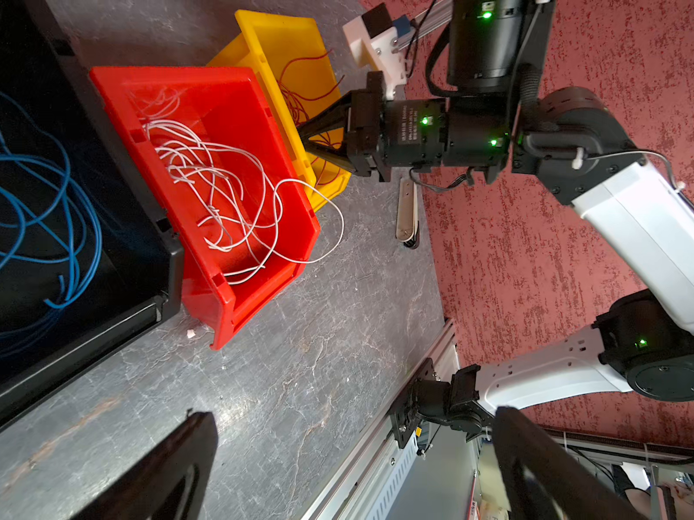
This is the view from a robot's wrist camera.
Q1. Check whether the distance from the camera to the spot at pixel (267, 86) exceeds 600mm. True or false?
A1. False.

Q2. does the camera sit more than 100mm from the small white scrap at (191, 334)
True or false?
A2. True.

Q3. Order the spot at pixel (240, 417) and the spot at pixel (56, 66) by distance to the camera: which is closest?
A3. spot at pixel (56, 66)

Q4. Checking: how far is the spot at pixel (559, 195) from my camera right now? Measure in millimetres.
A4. 238

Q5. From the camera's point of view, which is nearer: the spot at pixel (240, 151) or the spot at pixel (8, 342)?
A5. spot at pixel (8, 342)

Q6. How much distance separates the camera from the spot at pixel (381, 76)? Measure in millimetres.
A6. 247

